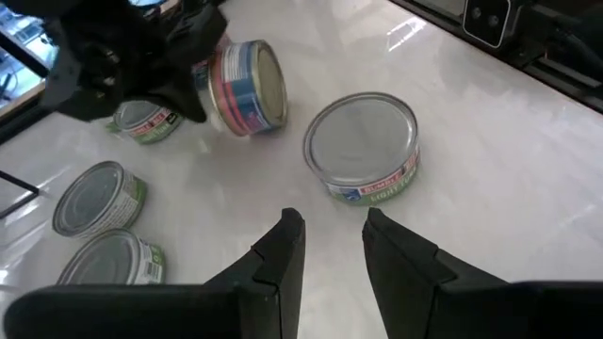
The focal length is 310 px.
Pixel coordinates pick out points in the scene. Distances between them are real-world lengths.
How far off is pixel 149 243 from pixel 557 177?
12.25 inches

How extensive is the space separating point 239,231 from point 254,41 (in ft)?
0.540

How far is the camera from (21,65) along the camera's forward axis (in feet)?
10.791

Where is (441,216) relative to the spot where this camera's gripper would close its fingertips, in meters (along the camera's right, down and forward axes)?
(0.082, 0.010, 0.095)

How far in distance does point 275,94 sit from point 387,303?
234 mm

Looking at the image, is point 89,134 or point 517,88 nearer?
point 517,88

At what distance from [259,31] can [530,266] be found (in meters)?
0.415

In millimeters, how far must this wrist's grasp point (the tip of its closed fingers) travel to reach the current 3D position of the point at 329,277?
112

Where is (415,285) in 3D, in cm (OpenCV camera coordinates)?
(2.4, 2.5, 6.6)

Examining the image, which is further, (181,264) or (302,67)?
(302,67)

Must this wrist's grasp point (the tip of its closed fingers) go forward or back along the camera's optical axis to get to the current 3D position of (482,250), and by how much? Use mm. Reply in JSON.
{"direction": "forward", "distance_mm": 74}

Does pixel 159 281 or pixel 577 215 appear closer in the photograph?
pixel 577 215

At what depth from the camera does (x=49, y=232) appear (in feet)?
1.163

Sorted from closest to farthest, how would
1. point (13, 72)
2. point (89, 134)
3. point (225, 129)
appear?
point (225, 129), point (89, 134), point (13, 72)

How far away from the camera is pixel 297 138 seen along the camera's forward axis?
11.47 inches

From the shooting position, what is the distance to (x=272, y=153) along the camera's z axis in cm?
29.2

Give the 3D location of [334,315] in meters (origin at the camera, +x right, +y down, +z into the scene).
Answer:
(0.019, 0.091, 0.194)

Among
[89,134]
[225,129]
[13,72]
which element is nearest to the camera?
[225,129]

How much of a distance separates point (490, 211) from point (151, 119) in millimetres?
346

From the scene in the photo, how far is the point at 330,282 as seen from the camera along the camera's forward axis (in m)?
0.206

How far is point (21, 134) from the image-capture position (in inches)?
21.37

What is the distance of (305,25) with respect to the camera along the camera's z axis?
1.309 ft

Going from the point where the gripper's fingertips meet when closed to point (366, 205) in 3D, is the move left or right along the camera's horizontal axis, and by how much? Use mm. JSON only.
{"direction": "right", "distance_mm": 36}

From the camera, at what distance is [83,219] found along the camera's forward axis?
0.290 m

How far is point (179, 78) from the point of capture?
273mm

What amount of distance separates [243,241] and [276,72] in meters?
0.161

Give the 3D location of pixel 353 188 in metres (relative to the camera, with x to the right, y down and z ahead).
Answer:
(0.033, 0.011, 0.208)
